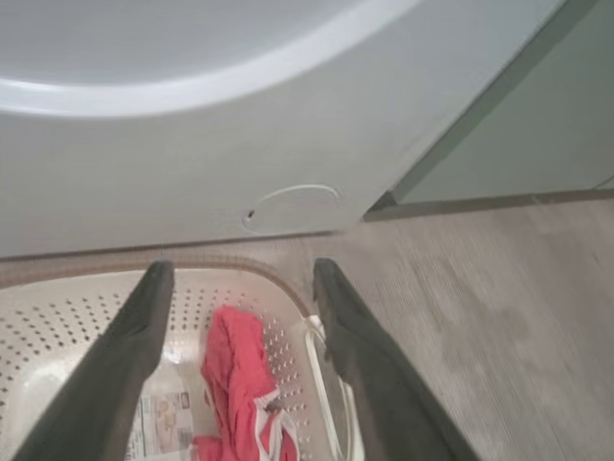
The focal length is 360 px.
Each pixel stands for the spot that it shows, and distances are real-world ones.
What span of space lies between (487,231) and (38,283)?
64.9cm

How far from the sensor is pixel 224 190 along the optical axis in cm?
34.1

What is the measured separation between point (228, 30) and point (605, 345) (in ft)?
2.338

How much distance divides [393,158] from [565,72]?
154mm

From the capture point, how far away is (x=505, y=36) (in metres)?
0.262

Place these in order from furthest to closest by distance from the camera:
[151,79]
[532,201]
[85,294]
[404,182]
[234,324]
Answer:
[532,201], [404,182], [234,324], [85,294], [151,79]

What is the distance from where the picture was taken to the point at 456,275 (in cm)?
58.3

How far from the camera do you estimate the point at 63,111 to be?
0.213 meters

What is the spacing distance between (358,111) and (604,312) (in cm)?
61.7

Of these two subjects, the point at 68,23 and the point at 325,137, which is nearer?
the point at 68,23

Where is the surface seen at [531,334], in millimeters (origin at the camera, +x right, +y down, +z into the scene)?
(327, 152, 574)

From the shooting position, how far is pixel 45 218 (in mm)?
301

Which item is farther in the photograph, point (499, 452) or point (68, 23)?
point (499, 452)

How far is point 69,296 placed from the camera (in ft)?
0.907

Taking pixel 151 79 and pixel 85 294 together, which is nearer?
pixel 151 79

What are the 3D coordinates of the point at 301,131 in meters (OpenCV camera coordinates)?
(-0.005, -0.080, 0.293)

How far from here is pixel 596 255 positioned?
2.362 feet

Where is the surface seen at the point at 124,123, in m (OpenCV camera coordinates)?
(-0.125, -0.074, 0.232)

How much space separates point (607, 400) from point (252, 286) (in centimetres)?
56.6

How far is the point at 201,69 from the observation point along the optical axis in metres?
0.233

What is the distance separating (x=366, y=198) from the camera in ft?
1.439

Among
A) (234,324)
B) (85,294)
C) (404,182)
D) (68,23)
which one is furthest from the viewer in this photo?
(404,182)

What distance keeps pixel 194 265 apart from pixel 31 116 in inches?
6.22
